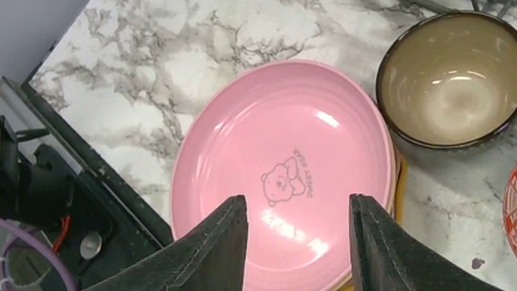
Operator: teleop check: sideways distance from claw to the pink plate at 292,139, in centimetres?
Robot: Left 1.5 cm
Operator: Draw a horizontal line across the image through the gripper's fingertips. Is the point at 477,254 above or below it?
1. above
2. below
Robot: 2. below
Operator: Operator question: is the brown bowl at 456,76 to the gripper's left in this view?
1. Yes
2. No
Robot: 2. No
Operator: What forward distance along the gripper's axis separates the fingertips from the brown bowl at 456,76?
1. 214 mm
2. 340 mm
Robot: 1. 214 mm
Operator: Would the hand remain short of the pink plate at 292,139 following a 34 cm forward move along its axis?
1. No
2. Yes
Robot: 1. No
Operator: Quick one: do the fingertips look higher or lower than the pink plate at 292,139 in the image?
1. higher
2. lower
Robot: 2. lower
